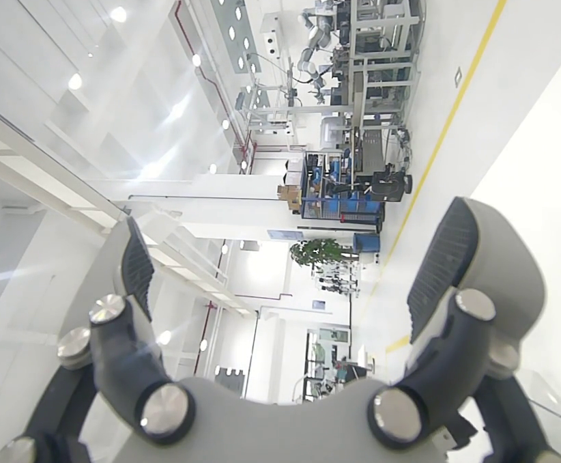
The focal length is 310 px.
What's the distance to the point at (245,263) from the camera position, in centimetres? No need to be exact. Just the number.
1169
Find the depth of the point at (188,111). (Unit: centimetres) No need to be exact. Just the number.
996
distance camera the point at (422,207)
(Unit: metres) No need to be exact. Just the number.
3.34
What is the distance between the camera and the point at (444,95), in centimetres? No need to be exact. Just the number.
261
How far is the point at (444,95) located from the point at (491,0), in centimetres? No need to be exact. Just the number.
87
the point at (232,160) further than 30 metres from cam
no
